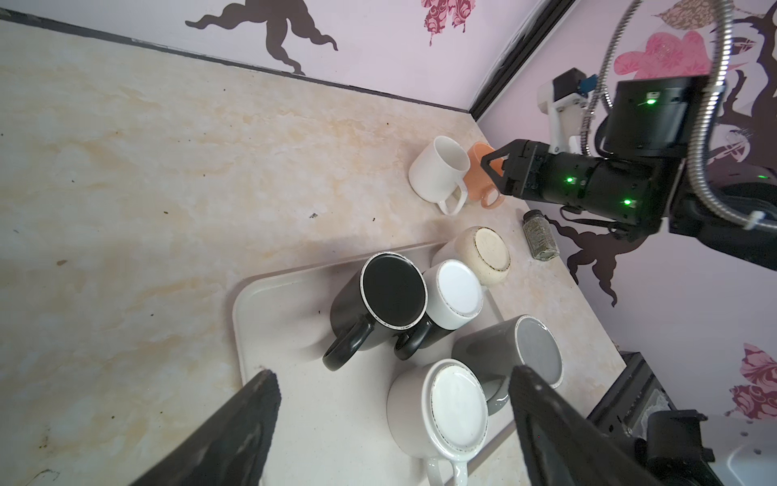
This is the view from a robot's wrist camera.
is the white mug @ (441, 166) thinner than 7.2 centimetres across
No
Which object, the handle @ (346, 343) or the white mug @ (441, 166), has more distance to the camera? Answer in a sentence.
Comparing the handle @ (346, 343) with the white mug @ (441, 166), the object at greater depth is the white mug.
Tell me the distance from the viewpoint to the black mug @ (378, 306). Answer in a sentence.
From the lens, the black mug @ (378, 306) is about 26.5 centimetres away.
